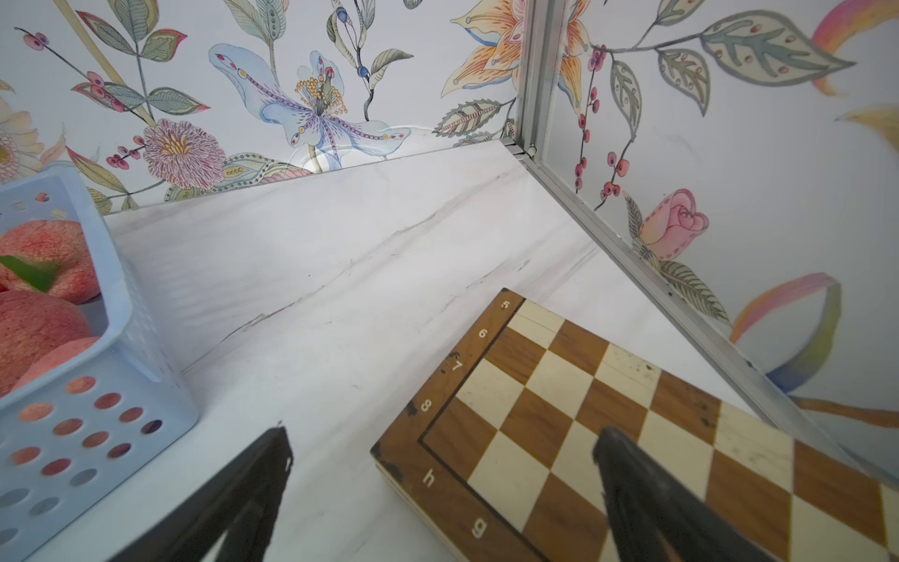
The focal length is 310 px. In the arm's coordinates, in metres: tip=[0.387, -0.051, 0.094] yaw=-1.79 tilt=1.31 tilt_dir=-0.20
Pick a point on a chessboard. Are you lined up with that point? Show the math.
Chessboard: pixel (482, 453)
Spot straight below the gripper: (449, 501)
Gap right in the image ≈ 0.015 m
Gap up in the image ≈ 0.018 m
Image right, in the arm's axes = (cos(yaw), sin(yaw)) = (cos(-1.79), sin(-1.79)) = (-0.217, -0.976)
Image up, in the arm's axes = (-sin(yaw), cos(yaw)) = (0.976, -0.217)
Move = gap right × image right + gap up × image up = 0.015 × (-0.217, -0.976) + 0.018 × (0.976, -0.217) = (0.014, -0.019) m
New position = tip + move = (0.387, -0.051) + (0.014, -0.019) = (0.401, -0.070) m
Length of the move = √(0.014² + (-0.019)²) = 0.024 m
Lined up (within 0.02 m)? 0.024 ≥ 0.02, so no
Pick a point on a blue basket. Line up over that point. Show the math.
Blue basket: pixel (98, 455)
Spot straight below the gripper: (449, 501)
Gap right in the image ≈ -0.168 m
Gap up in the image ≈ 0.019 m
Image right, in the arm's axes = (cos(yaw), sin(yaw)) = (cos(-1.79), sin(-1.79)) = (-0.217, -0.976)
Image up, in the arm's axes = (-sin(yaw), cos(yaw)) = (0.976, -0.217)
Move = gap right × image right + gap up × image up = -0.168 × (-0.217, -0.976) + 0.019 × (0.976, -0.217) = (0.055, 0.160) m
New position = tip + move = (0.387, -0.051) + (0.055, 0.160) = (0.442, 0.109) m
Length of the move = √(0.055² + 0.160²) = 0.169 m
Already lined up (within 0.02 m)? 0.169 ≥ 0.02, so no
